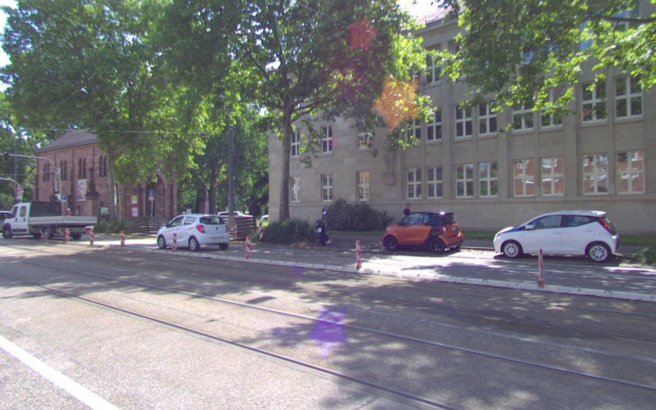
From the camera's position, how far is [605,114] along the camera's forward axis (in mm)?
22007

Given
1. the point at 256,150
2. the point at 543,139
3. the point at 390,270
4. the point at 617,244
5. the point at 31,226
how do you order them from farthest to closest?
1. the point at 256,150
2. the point at 31,226
3. the point at 543,139
4. the point at 617,244
5. the point at 390,270

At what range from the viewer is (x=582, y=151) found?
22563 mm

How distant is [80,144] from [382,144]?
41486mm

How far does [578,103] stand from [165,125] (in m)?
27.9

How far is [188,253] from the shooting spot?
1758 centimetres

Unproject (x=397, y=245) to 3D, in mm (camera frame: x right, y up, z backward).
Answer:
(2620, -1486, -17016)

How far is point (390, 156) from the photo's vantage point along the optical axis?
28828 millimetres

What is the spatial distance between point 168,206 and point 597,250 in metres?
51.0

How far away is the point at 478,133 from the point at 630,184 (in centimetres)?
779

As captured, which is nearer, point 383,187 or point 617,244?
point 617,244

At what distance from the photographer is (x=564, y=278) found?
31.4 ft

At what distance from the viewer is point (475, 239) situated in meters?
20.4

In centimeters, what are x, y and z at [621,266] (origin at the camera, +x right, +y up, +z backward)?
(772, -157, -1203)

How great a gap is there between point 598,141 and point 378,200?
1281 centimetres

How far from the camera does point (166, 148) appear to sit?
34.3 m

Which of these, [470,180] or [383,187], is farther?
[383,187]

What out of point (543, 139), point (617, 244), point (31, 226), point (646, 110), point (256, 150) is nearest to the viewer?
point (617, 244)

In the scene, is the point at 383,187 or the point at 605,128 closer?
the point at 605,128

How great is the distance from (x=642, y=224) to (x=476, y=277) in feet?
51.1

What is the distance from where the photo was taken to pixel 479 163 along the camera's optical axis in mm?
25910

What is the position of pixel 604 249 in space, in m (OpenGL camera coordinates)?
(7.81, -1.21, -12.88)

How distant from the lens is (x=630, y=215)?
2101cm
